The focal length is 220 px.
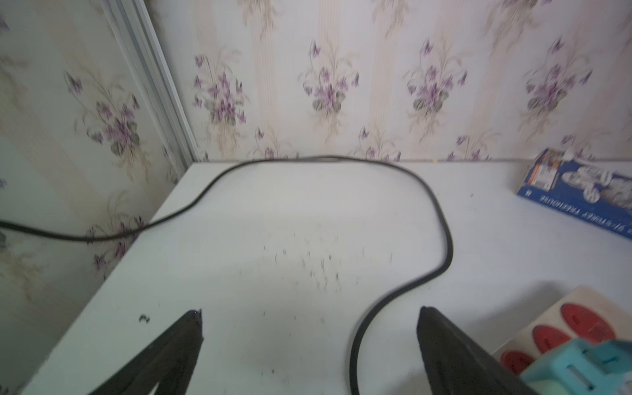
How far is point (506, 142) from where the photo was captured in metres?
0.50

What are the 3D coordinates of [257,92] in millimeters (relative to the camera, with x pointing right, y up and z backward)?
(-117, 202, -468)

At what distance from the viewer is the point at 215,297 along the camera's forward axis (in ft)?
0.88

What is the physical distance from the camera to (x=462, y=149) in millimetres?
509

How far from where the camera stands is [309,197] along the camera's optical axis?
1.317 feet

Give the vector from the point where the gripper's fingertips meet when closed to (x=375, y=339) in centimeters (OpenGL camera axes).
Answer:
(6.5, -9.0, -13.4)

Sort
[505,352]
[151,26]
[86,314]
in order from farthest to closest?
[151,26] → [86,314] → [505,352]

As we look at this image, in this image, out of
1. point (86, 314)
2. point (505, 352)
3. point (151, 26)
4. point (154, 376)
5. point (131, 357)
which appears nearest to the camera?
point (154, 376)

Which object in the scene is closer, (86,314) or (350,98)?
(86,314)

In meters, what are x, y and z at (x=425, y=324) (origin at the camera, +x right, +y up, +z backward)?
(0.046, -0.049, -0.090)

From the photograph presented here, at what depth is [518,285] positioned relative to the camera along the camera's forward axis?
0.27 metres

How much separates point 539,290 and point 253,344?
333mm

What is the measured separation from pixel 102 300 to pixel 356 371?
0.31 meters

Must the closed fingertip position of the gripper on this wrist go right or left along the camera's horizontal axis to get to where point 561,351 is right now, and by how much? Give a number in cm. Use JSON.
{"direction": "right", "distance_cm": 17.2}

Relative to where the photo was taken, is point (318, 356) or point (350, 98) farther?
point (350, 98)

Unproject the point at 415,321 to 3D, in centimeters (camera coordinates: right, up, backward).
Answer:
(11.2, -12.9, -24.1)

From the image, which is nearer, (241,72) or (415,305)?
(415,305)

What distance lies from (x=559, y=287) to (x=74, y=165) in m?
0.64

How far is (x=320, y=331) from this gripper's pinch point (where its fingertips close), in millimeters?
167

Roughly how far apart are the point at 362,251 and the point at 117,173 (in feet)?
1.35

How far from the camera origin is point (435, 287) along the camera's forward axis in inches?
10.57

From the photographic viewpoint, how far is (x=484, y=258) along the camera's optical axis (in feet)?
0.97

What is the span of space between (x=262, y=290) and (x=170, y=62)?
457 millimetres

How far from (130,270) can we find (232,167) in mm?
249

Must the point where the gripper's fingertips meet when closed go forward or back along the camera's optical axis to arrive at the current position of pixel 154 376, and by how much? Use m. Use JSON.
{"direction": "back", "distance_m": 0.028}

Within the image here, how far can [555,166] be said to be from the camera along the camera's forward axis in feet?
1.28

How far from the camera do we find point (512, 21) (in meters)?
0.39
